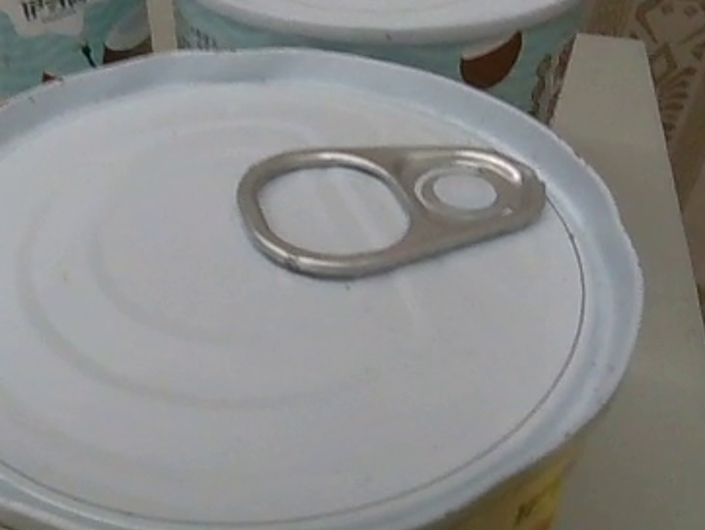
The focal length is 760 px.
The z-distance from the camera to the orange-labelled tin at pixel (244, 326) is 6.5 cm.
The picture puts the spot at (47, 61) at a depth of 13.6 cm.
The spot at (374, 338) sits 6.5 cm from the camera.
